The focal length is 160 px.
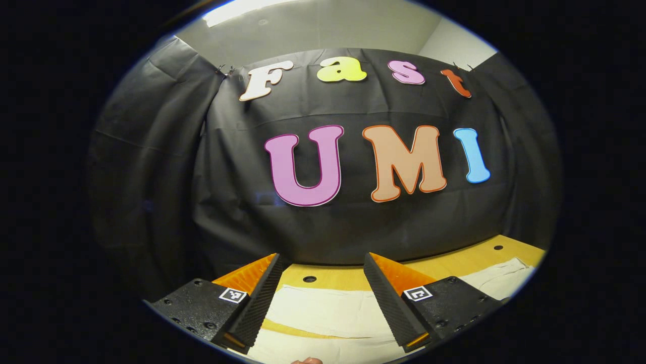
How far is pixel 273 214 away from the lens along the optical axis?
0.595 meters

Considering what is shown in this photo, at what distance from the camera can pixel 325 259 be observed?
59.8 centimetres

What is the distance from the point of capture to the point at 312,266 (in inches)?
25.35

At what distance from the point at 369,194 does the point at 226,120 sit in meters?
0.760

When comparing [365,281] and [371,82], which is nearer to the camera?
[365,281]

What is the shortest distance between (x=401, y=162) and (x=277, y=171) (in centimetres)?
46.2

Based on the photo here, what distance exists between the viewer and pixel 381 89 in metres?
0.558

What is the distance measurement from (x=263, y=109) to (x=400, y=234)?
82.5 centimetres

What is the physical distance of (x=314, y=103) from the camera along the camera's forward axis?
1.932 ft

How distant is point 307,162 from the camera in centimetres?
57.0

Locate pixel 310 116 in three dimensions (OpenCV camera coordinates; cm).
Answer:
(-5.0, -31.0, 58.3)

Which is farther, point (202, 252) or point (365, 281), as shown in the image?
point (202, 252)

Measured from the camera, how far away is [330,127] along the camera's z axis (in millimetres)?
556

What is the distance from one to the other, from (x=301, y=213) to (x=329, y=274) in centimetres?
31.1

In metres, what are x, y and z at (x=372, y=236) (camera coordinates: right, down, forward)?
(0.183, 0.216, 0.557)

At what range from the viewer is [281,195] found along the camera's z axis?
58.2 cm
